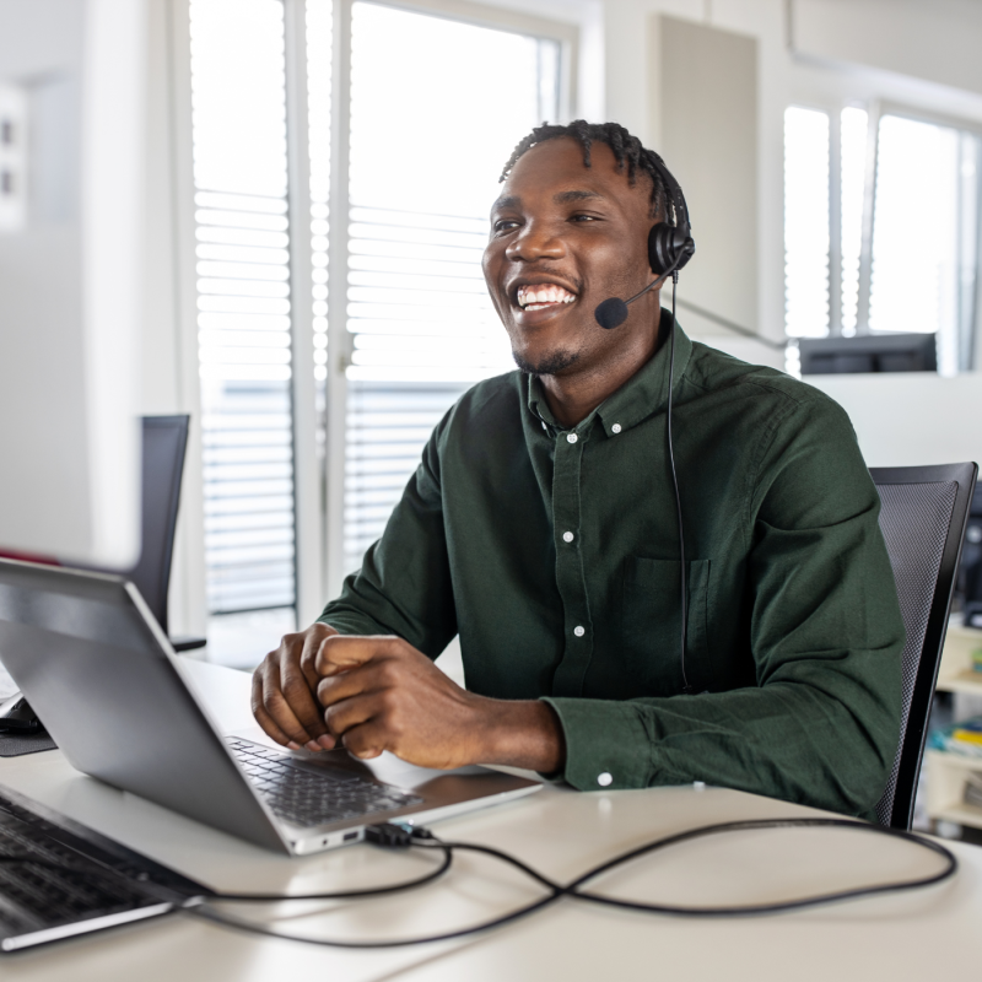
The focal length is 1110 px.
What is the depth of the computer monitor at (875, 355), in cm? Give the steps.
Edge pixels: (800, 355), (936, 351)
Actual size: about 38.1 cm
Size in pixels = sqrt((936 - 800)^2 + (355 - 351)^2) = 136 px
Depth = focal length * actual size / size in pixels = 1110 * 38.1 / 136 = 311.0 cm
